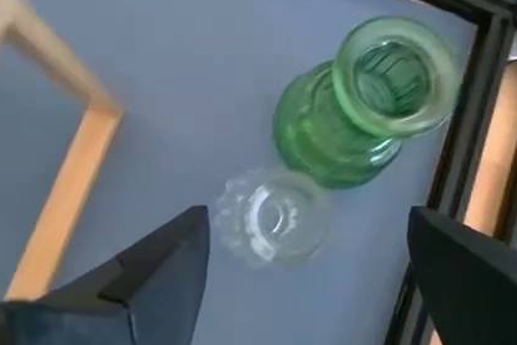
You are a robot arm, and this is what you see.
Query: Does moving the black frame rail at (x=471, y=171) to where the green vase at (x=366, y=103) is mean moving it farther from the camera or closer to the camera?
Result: closer
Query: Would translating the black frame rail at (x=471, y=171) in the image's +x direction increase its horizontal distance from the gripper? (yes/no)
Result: yes
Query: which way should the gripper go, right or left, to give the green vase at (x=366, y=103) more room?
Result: left
